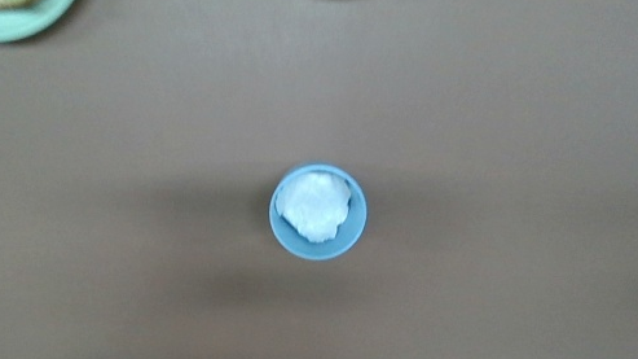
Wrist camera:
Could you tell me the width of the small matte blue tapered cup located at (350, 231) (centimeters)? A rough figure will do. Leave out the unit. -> 9
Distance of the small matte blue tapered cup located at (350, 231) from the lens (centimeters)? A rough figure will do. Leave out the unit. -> 46
